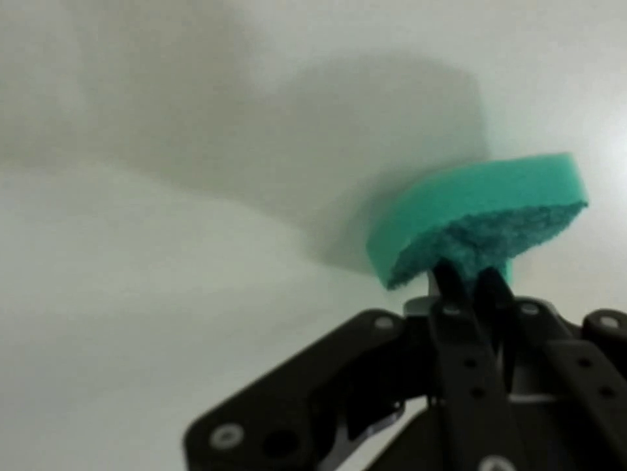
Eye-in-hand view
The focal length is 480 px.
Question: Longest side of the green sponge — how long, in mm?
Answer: 65 millimeters

